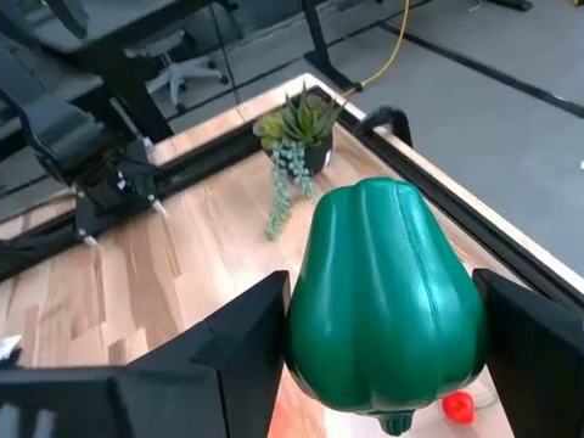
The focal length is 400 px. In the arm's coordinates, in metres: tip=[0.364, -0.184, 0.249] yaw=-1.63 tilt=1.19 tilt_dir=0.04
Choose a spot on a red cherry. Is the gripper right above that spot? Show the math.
Red cherry: pixel (458, 406)
Spot straight below the gripper: (386, 286)
Gap right in the image ≈ 0.022 m
Gap up in the image ≈ 0.057 m, ignoring height (the point only appears below the landing spot because of the viewpoint)
Image right, in the arm's axes = (cos(yaw), sin(yaw)) = (cos(-1.63), sin(-1.63)) = (-0.059, -0.998)
Image up, in the arm's axes = (-sin(yaw), cos(yaw)) = (0.998, -0.059)
Move = gap right · image right + gap up · image up = 0.022 · (-0.059, -0.998) + 0.057 · (0.998, -0.059) = (0.056, -0.025) m
Target = tip + move = (0.364, -0.184) + (0.056, -0.025) = (0.420, -0.209) m
Distance to move = √(0.056² + (-0.025)²) = 0.061 m
Lined up (within 0.02 m)? 0.061 ≥ 0.02, so no
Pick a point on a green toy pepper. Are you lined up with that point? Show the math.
Green toy pepper: pixel (387, 323)
Spot straight below the gripper: (386, 286)
Gap right in the image ≈ 0.001 m
Gap up in the image ≈ -0.024 m
Image right, in the arm's axes = (cos(yaw), sin(yaw)) = (cos(-1.63), sin(-1.63)) = (-0.059, -0.998)
Image up, in the arm's axes = (-sin(yaw), cos(yaw)) = (0.998, -0.059)
Move = gap right · image right + gap up · image up = 0.001 · (-0.059, -0.998) + (-0.024) · (0.998, -0.059) = (-0.024, 0.000) m
Target = tip + move = (0.364, -0.184) + (-0.024, 0.000) = (0.340, -0.184) m
Distance to move = √((-0.024)² + 0.000²) = 0.024 m
Lined up (within 0.02 m)? 0.024 ≥ 0.02, so no
